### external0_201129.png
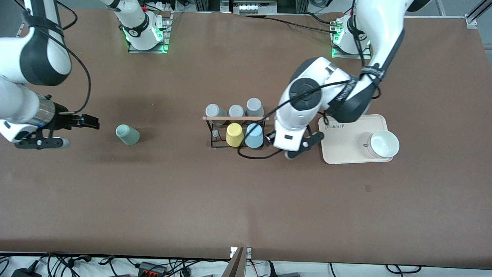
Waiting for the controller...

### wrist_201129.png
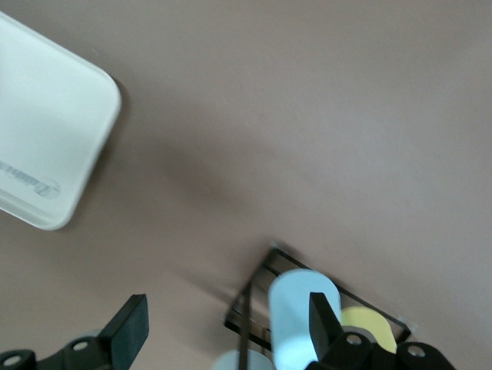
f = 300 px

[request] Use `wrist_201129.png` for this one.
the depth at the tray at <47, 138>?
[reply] I'd estimate 373mm.
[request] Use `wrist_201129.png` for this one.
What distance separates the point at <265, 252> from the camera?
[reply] 399mm or so.
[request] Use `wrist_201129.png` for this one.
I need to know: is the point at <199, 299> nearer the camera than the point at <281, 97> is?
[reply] nope
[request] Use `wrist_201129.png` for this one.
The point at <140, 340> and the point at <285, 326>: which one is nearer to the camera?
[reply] The point at <140, 340> sits closer.
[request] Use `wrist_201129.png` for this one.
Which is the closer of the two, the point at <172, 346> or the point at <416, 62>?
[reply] The point at <416, 62>, I think.
